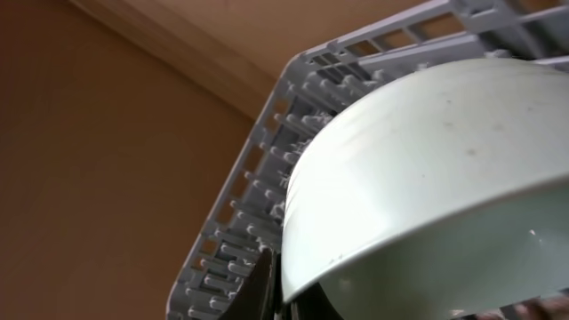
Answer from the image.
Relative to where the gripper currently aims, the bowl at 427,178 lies 3.0 centimeters to the right and 4.3 centimeters up.
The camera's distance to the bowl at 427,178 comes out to 5.9 centimeters.
